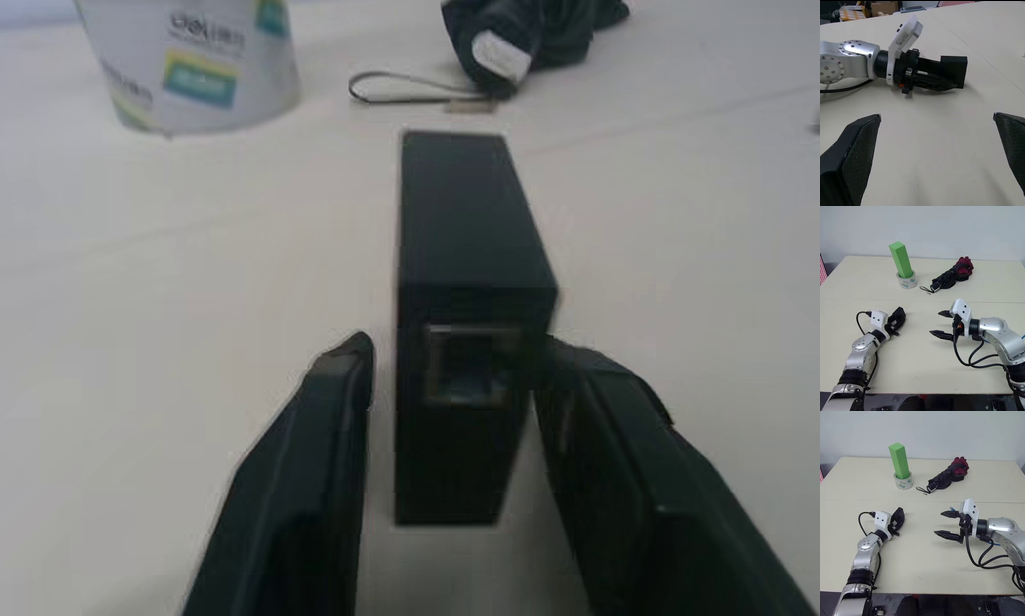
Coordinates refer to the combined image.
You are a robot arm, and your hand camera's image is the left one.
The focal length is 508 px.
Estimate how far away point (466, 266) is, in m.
0.074
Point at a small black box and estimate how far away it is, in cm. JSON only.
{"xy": [468, 256], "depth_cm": 7.6}
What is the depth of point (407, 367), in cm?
7.6
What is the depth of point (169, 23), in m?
0.221
